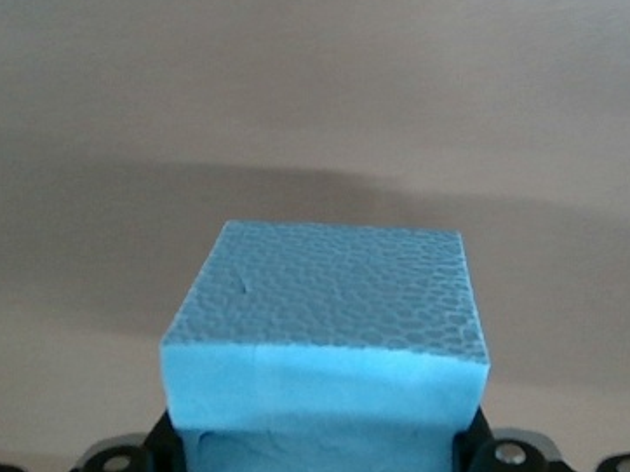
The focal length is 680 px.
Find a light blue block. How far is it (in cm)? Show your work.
Pixel: (324, 357)
Opposite edges: (166, 391), (481, 391)
Apparent size = 481 - 166 = 315 px
Actual size ≈ 5.7 cm
Distance = focal length × actual size / apparent size = 680 × 5.7 / 315 = 12.3 cm
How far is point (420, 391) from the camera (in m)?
0.12
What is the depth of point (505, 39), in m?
0.21
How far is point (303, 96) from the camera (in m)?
0.22
